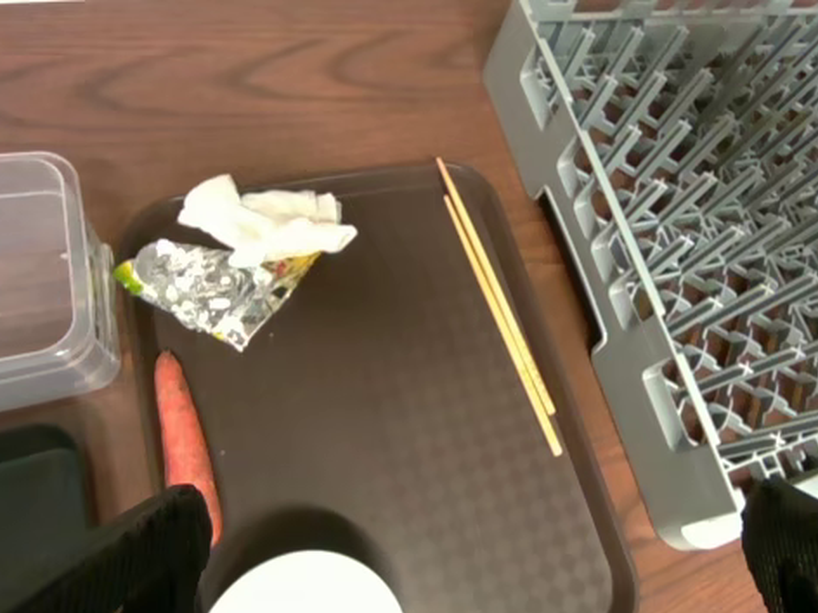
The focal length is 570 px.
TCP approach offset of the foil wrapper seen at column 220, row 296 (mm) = 295
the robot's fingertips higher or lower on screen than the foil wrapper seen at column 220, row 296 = lower
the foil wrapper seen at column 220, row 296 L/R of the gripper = left
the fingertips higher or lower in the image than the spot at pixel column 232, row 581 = higher
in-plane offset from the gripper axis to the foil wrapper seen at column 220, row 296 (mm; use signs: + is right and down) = (-184, 95)
